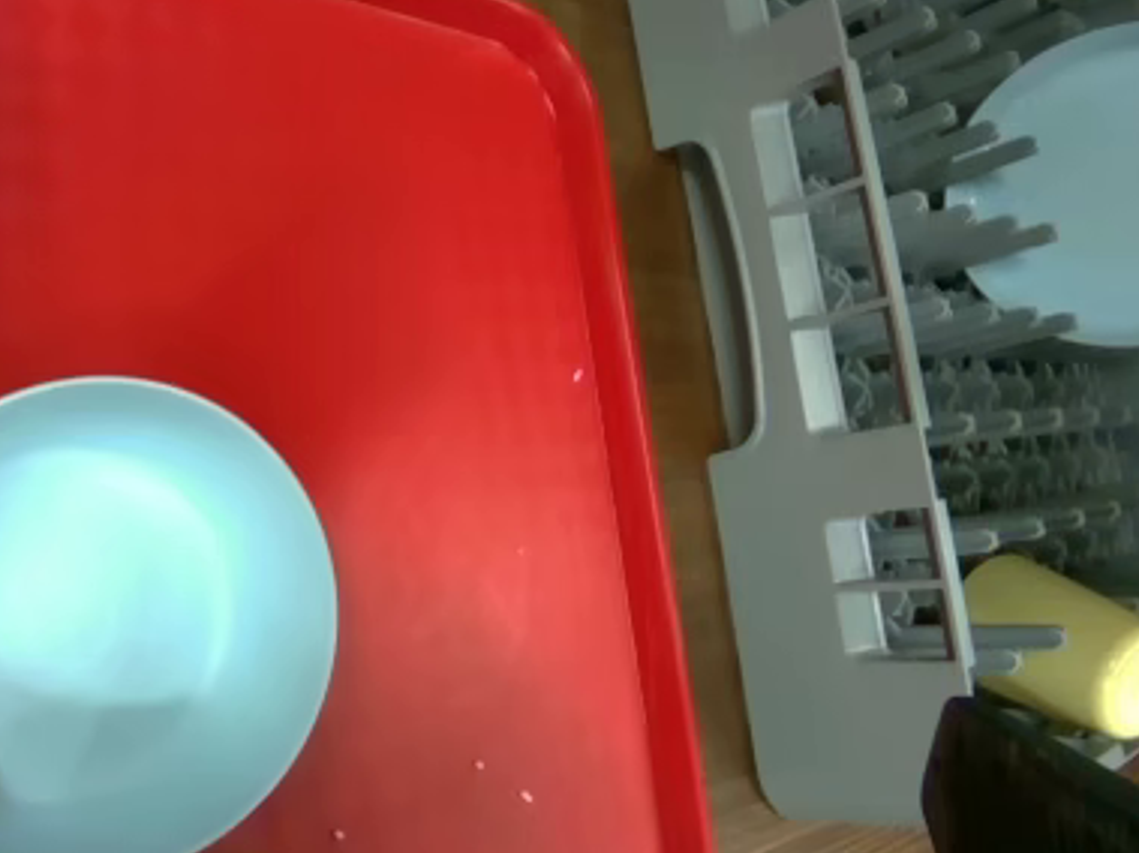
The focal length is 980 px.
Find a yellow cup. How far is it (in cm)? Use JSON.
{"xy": [1104, 683], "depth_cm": 44.5}
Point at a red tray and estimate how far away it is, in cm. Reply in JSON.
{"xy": [202, 160], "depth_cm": 32.3}
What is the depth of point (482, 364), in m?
0.381
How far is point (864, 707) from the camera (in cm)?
40.4
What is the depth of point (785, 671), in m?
0.431
